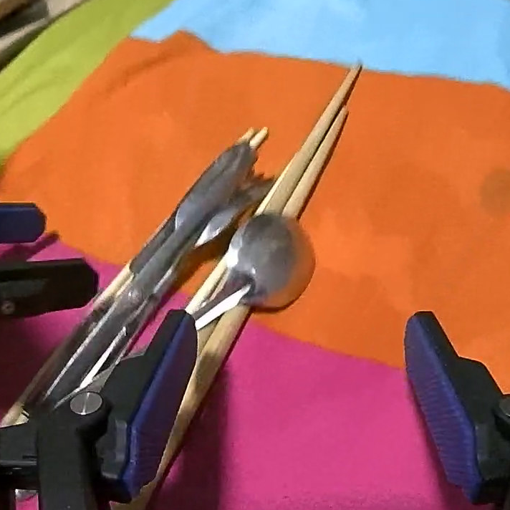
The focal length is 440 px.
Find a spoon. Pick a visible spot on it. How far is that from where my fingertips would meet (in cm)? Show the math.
Where the fingertips would meet: pixel (298, 325), depth ≈ 12.9 cm
Spoon: pixel (269, 257), depth ≈ 15.9 cm
Forward = object depth - fingertip depth = 15.9 - 12.9 = 3.0 cm
Right of the fingertips ≈ -1.0 cm
Down from the fingertips ≈ -1.7 cm
Total distance = sqrt(forward^2 + right^2 + down^2) = sqrt(3.0^2 + (-1.0)^2 + (-1.7)^2) = 3.6 cm
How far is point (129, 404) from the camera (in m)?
0.072
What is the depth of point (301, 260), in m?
0.165
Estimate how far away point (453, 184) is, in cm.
19.9
